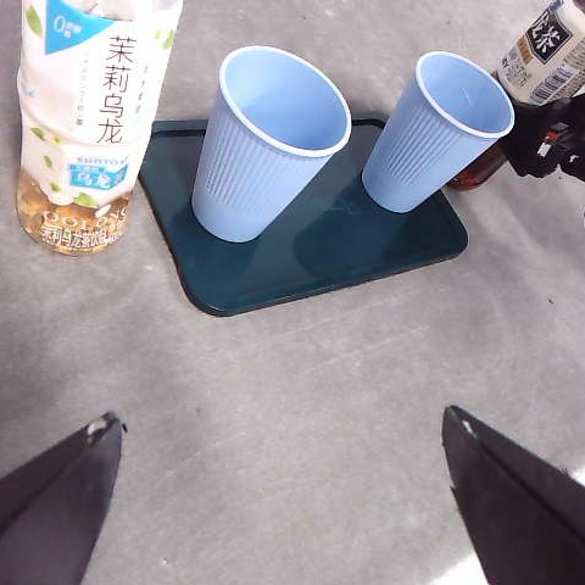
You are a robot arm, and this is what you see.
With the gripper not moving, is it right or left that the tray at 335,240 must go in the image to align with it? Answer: Left
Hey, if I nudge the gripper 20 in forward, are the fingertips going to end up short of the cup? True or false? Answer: False
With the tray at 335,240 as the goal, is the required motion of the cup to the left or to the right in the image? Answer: Left
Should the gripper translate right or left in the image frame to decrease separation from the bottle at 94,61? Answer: Left
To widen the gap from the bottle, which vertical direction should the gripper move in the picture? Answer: Down
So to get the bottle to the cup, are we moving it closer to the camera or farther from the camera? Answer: Farther
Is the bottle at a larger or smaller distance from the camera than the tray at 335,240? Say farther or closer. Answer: Closer
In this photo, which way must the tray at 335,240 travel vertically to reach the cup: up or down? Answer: Up
